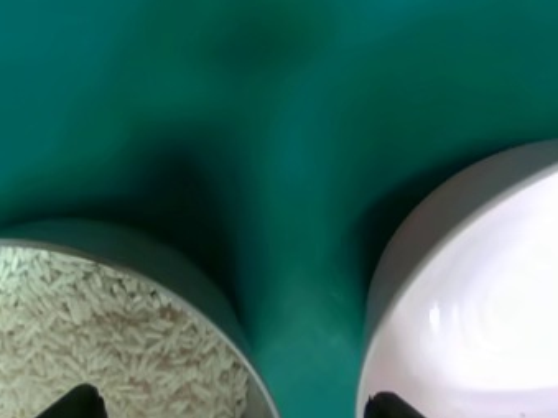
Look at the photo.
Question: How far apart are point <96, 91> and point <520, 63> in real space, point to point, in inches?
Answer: 4.5

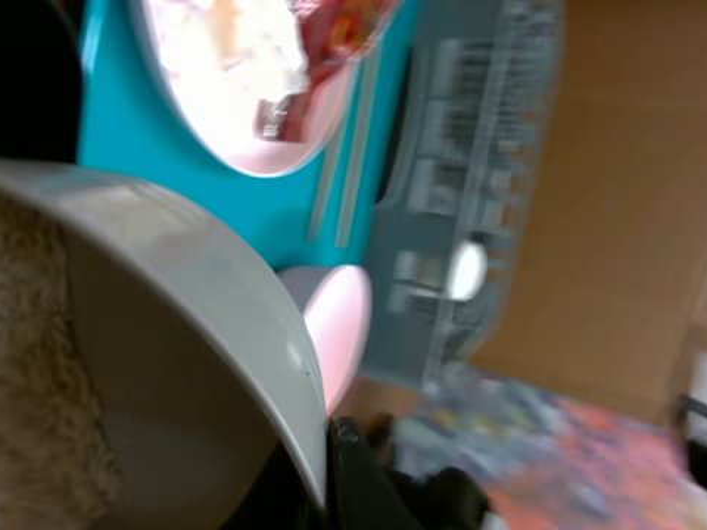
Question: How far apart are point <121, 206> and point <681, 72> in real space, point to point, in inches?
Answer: 41.7

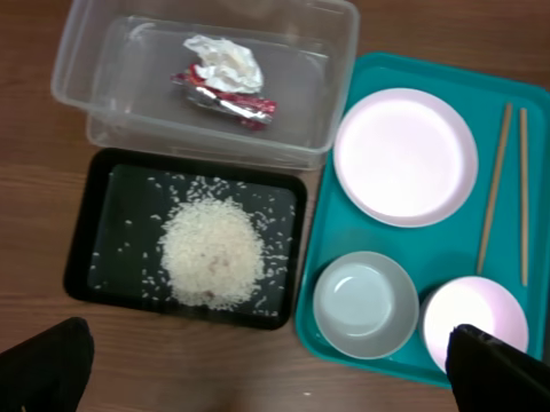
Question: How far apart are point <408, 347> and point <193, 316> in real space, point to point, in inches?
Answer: 10.7

